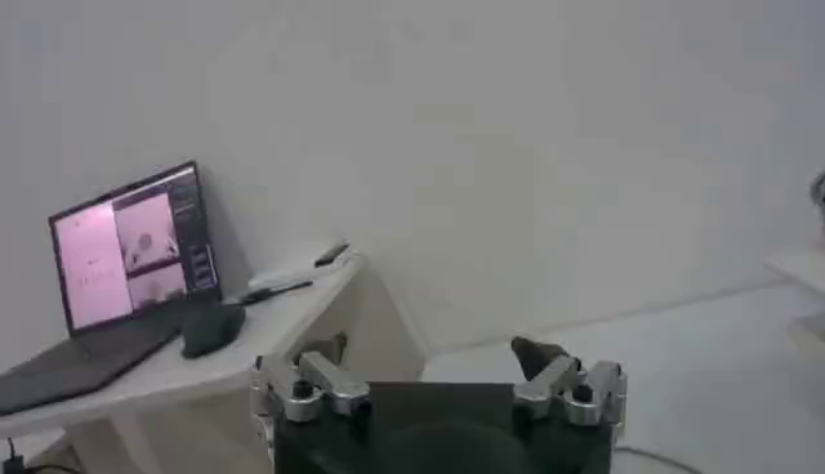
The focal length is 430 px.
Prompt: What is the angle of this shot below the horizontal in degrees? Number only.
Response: 12

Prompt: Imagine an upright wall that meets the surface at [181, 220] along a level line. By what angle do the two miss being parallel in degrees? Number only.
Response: 20

